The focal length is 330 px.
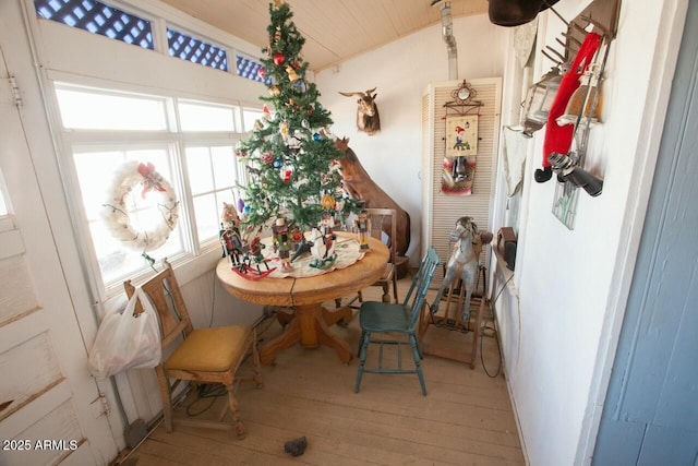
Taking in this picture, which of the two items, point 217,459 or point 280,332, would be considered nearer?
point 217,459

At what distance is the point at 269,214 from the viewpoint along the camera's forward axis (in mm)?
2582

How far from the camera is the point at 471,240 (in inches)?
96.4

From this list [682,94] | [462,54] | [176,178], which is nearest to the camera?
[682,94]

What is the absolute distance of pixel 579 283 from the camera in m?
1.13

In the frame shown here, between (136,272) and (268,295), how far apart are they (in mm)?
809

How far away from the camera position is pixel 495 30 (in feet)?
10.9

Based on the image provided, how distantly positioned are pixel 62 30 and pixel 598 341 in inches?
95.7

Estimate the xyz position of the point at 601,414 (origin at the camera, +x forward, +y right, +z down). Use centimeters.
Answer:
(102, 78, 56)

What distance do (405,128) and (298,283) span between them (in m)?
2.58

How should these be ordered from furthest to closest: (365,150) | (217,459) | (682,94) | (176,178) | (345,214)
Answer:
(365,150) > (345,214) > (176,178) > (217,459) > (682,94)

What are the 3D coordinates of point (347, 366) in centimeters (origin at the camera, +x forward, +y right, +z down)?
(242, -1, 97)

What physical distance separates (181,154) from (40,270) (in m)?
1.06

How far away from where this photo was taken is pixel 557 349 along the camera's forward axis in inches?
52.1

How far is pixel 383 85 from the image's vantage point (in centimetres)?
383

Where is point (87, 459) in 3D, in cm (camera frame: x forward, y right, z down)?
(163, -129, 112)

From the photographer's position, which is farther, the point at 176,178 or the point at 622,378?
the point at 176,178

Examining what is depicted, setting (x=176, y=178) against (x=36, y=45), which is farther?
(x=176, y=178)

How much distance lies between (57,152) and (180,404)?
5.39ft

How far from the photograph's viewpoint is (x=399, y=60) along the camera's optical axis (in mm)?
3707

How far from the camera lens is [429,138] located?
3.29m

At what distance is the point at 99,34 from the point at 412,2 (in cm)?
235

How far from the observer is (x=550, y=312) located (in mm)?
1431
